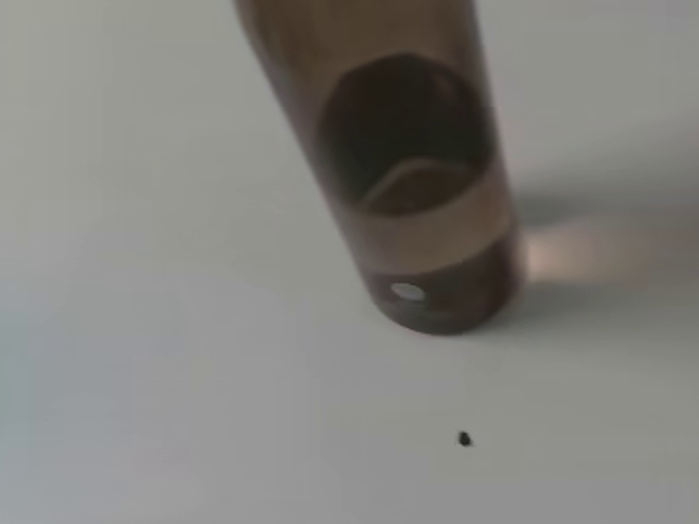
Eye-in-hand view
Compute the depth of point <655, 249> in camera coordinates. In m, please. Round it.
0.47 m
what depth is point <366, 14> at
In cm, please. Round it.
31 cm
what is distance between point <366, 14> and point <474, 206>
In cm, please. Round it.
10 cm
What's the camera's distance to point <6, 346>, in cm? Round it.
50 cm
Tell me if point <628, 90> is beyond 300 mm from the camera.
yes
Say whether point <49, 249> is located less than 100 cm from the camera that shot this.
yes
